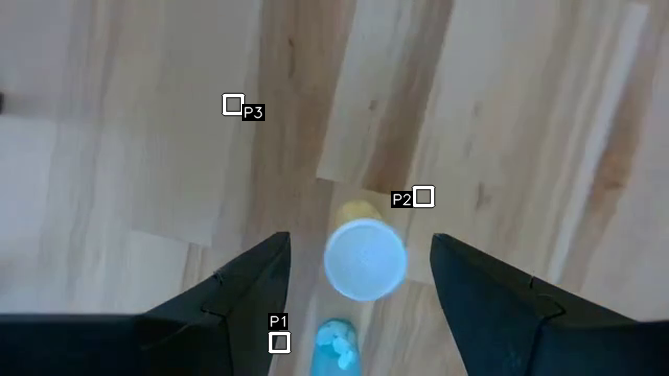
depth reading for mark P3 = 17 cm
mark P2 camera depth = 17 cm
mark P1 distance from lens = 18 cm
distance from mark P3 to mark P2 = 10 cm
